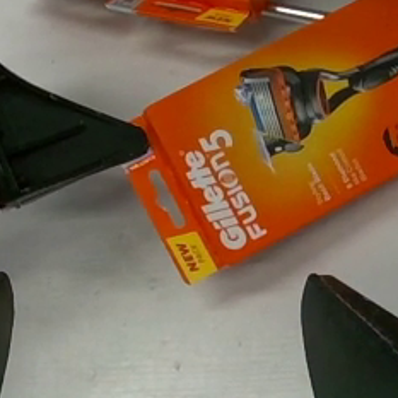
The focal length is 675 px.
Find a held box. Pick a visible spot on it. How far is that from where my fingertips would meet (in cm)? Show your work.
Where the fingertips would meet: pixel (143, 277), depth ≈ 14.9 cm
Held box: pixel (315, 128), depth ≈ 37.7 cm
Ahead = object depth − fingertip depth = 37.7 − 14.9 = 22.8 cm
Right of the fingertips ≈ 9.1 cm
Down from the fingertips ≈ -5.4 cm
Straight-line distance = √(ahead² + right² + down²) = √(22.8² + 9.1² + (-5.4)²) = 25.1 cm
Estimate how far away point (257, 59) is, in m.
0.38
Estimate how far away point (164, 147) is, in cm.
36.9
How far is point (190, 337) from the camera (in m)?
0.40
